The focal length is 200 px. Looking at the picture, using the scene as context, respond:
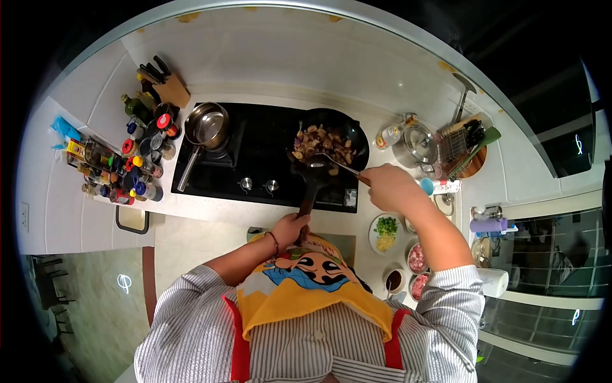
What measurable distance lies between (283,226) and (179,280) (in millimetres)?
271

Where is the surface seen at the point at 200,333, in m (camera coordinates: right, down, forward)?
(-0.150, 0.162, 0.177)

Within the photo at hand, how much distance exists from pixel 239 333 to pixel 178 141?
0.831 m

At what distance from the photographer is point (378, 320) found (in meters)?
0.205

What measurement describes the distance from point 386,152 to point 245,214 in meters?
0.695

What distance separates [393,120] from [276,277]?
3.062ft

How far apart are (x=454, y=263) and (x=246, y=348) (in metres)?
0.349

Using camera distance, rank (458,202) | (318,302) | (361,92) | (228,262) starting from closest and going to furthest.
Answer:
(318,302) → (228,262) → (361,92) → (458,202)

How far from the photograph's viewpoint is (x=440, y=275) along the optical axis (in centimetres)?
30.9

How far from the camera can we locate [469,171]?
2.530 feet

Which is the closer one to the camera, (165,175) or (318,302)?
(318,302)

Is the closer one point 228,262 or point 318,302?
point 318,302

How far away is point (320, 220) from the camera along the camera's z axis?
0.841m

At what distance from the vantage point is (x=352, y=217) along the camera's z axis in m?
0.823

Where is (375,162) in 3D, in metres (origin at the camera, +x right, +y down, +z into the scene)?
(0.273, -0.202, 0.893)

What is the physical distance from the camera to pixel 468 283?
0.264m

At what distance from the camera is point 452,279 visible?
28.3cm

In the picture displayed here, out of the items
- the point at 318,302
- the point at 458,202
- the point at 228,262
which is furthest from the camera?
the point at 458,202

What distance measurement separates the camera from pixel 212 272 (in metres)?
0.361

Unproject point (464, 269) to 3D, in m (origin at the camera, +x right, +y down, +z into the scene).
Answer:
(0.271, 0.119, 0.276)

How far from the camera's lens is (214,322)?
0.197m

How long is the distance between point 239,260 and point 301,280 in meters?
0.163
